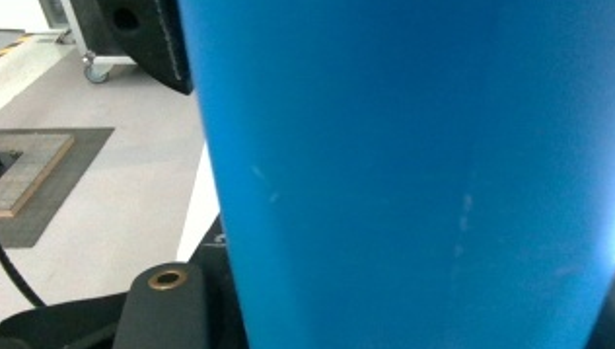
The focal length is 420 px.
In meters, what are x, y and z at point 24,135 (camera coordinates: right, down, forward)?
(-1.000, -0.137, 1.558)

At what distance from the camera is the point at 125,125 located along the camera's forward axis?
1.663 m

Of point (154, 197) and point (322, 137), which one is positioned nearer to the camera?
point (322, 137)

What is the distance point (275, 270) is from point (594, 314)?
0.049 meters

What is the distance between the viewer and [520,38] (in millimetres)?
36

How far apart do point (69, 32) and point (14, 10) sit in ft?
1.012

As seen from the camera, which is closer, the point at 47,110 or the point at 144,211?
the point at 144,211

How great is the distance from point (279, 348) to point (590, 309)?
0.150 feet

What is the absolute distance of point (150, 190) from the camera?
1341 millimetres

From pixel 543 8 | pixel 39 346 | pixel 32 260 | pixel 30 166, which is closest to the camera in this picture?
pixel 543 8

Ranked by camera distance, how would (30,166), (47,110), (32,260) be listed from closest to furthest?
(32,260)
(30,166)
(47,110)

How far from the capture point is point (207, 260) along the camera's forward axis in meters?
0.089

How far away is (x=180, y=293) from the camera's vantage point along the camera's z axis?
7.5 cm

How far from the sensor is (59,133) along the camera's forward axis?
5.253ft

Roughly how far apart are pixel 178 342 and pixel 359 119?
0.044 meters

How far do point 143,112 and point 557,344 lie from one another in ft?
6.059

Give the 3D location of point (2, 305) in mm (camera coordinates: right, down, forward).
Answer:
(-688, 296, 993)

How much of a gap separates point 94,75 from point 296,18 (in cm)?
217.3

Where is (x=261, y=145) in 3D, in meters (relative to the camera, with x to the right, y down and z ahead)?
(-0.005, -0.003, 0.046)

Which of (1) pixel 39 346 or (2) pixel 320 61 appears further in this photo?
(1) pixel 39 346

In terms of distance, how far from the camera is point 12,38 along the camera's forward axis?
2359 millimetres

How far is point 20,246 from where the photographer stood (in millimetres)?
1153

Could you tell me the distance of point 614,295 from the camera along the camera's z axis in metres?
0.068
